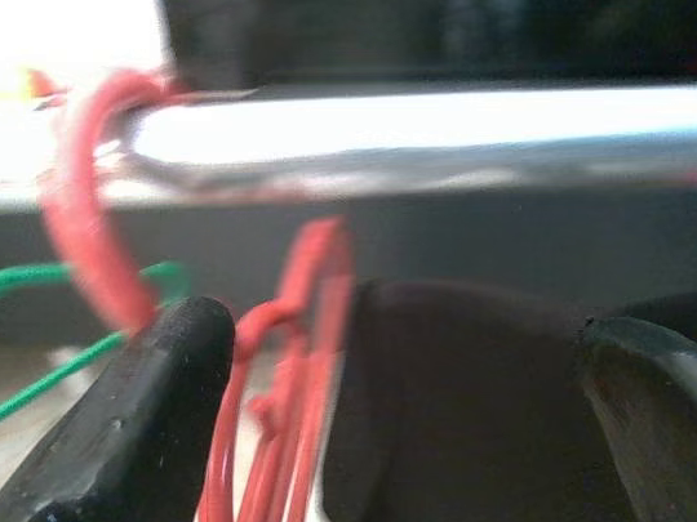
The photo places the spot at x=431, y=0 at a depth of 84.8 cm.
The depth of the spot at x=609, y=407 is 8.8 cm.
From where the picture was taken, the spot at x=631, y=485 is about 8.3 cm away.
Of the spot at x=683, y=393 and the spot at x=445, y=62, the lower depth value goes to the spot at x=683, y=393.
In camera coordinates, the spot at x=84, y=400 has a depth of 6.6 cm.
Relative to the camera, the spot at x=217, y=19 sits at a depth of 89.1 cm.
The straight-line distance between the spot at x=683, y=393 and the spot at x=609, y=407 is 2.0 cm.
